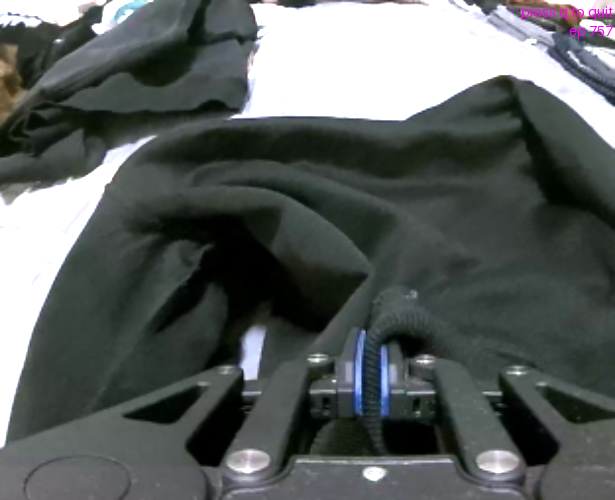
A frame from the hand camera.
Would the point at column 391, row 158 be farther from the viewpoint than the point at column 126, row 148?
No.
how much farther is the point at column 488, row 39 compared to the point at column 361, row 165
Roughly 638 millimeters.
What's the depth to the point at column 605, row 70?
Roughly 773 millimeters.
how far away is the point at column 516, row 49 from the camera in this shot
Roughly 989 millimeters.
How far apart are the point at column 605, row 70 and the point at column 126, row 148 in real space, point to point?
Roughly 1036 millimeters.
